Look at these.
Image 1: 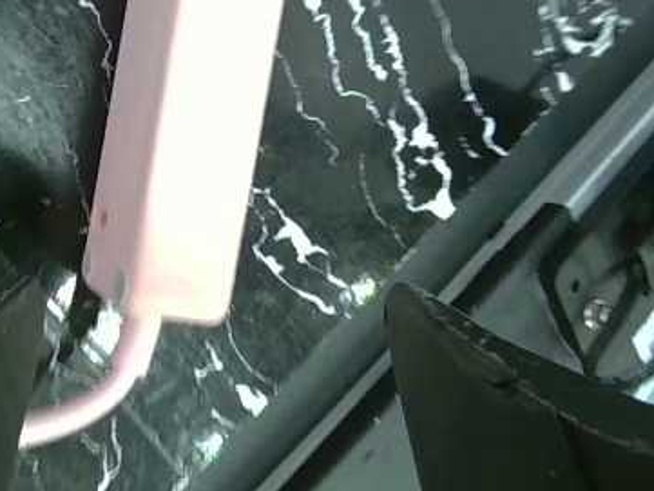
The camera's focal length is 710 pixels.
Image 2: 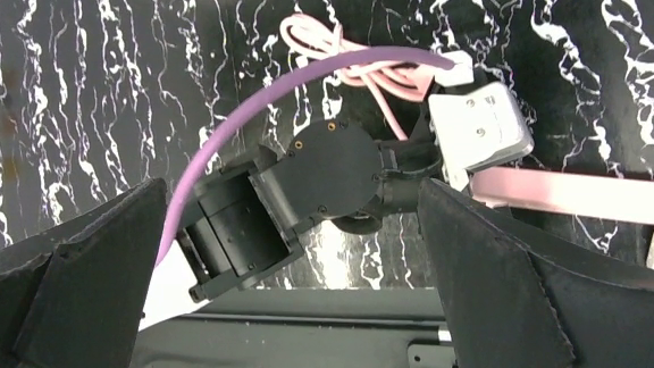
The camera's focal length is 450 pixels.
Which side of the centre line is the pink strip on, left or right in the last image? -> Right.
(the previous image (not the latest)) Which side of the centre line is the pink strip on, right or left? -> Left.
